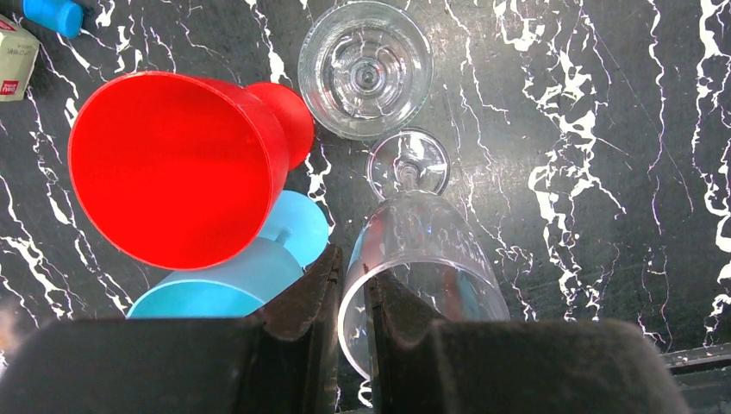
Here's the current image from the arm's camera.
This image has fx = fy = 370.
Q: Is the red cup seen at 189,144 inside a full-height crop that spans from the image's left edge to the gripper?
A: yes
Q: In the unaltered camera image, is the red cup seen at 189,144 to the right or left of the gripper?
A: left
